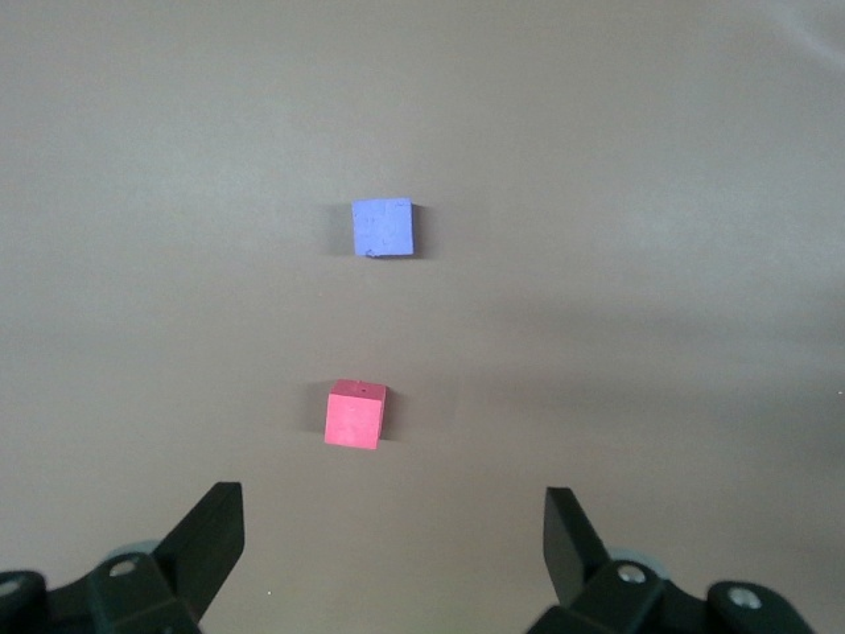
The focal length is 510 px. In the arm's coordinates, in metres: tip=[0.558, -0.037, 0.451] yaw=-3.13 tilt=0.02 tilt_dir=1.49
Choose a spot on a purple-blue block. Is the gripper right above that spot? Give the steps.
Purple-blue block: at (383, 221)
Going straight down, the gripper lands at: (419, 331)
Offset right in the picture: about -0.035 m
Offset up in the picture: about 0.127 m
Picture right, in the arm's axes = (cos(yaw), sin(yaw)) = (cos(-3.13), sin(-3.13)) = (-1.000, -0.012)
Picture up, in the arm's axes = (-sin(yaw), cos(yaw)) = (0.012, -1.000)
Move = offset right * picture right + offset up * picture up = -0.035 * (-1.000, -0.012) + 0.127 * (0.012, -1.000) = (0.037, -0.127) m
Goal = tip + move = (0.558, -0.037) + (0.037, -0.127) = (0.595, -0.164) m
Length of the move = sqrt(0.037^2 + (-0.127)^2) = 0.132 m
Lined up (within 0.02 m)? 0.132 >= 0.02, so no
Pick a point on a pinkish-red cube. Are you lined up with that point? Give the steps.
Pinkish-red cube: at (357, 402)
Going straight down, the gripper lands at: (419, 331)
Offset right in the picture: about -0.070 m
Offset up in the picture: about -0.071 m
Picture right, in the arm's axes = (cos(yaw), sin(yaw)) = (cos(-3.13), sin(-3.13)) = (-1.000, -0.012)
Picture up, in the arm's axes = (-sin(yaw), cos(yaw)) = (0.012, -1.000)
Move = offset right * picture right + offset up * picture up = -0.070 * (-1.000, -0.012) + (-0.071) * (0.012, -1.000) = (0.069, 0.072) m
Goal = tip + move = (0.558, -0.037) + (0.069, 0.072) = (0.627, 0.035) m
Length of the move = sqrt(0.069^2 + 0.072^2) = 0.100 m
Lined up (within 0.02 m)? 0.100 >= 0.02, so no
